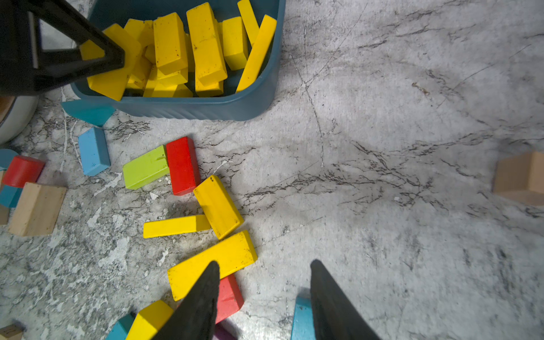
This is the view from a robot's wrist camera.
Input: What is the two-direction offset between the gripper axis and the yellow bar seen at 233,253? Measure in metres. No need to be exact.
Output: Left: 0.03m and down: 0.07m
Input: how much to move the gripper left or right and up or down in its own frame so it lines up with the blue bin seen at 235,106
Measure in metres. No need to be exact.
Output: Left: 0.03m and up: 0.05m
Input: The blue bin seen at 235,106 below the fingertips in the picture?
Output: No
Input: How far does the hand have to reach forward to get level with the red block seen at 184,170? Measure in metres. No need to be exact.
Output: ~0.13m
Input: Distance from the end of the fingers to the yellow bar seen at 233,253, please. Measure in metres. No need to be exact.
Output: ~0.10m
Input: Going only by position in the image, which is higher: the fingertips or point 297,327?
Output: The fingertips
